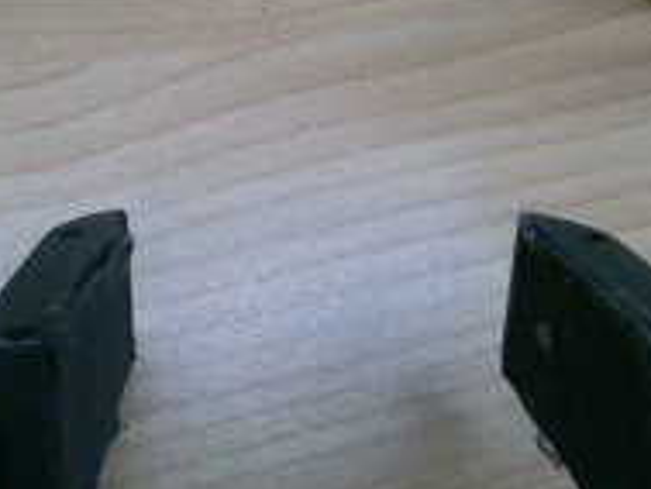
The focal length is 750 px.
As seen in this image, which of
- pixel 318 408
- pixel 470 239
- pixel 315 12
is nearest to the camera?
pixel 318 408

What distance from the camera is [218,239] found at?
0.123 metres

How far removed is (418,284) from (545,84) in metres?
0.057

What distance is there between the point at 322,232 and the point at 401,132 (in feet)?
0.092

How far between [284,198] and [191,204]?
0.016 m

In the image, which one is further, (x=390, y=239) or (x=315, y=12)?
(x=315, y=12)

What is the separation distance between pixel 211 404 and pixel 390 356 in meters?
0.029

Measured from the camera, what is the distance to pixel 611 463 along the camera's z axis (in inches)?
3.15

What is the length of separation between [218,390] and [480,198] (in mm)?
60

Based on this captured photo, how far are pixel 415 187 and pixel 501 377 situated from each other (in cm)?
3.6

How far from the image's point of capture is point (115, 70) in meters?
0.136

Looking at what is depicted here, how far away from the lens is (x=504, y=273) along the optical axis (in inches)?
5.17

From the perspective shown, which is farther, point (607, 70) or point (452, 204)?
point (607, 70)

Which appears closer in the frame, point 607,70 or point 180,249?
point 180,249

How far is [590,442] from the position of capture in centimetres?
8.4

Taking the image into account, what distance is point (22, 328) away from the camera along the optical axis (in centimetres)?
6.8

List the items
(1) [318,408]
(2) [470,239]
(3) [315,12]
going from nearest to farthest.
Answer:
1. (1) [318,408]
2. (2) [470,239]
3. (3) [315,12]

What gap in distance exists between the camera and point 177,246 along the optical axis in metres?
0.121

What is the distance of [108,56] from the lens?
0.450 feet

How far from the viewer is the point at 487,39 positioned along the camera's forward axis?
0.159 metres

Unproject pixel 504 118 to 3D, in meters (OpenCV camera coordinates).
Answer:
(0.034, -0.025, 0.149)

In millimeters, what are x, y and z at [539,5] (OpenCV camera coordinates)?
(46, -53, 168)

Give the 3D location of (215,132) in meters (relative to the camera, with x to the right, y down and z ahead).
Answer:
(-0.020, -0.020, 0.134)
